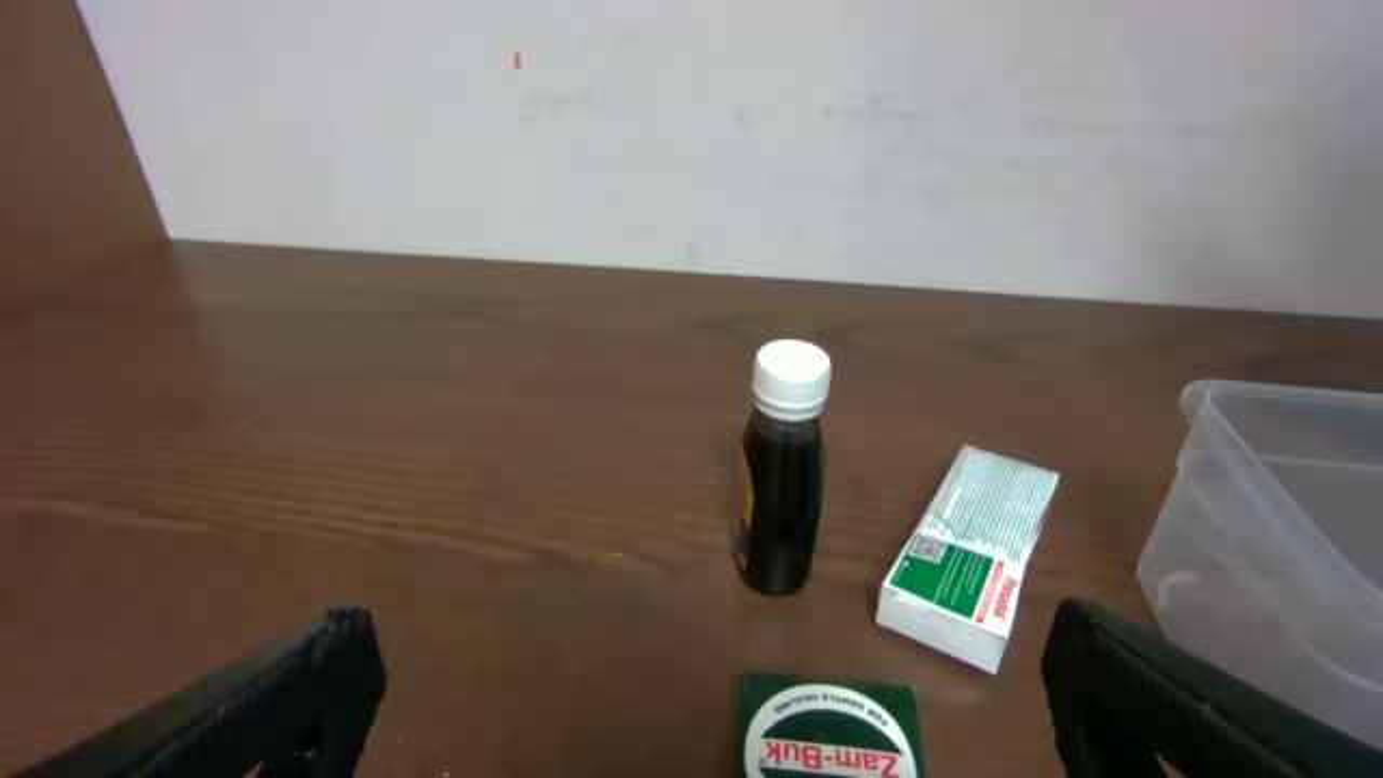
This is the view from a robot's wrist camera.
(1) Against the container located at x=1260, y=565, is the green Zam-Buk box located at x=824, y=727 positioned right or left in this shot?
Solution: left
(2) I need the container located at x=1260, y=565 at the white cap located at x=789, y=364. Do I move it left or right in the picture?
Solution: left
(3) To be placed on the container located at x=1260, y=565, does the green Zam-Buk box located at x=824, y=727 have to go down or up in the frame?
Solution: up
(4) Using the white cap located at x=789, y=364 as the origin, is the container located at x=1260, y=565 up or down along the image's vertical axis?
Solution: down
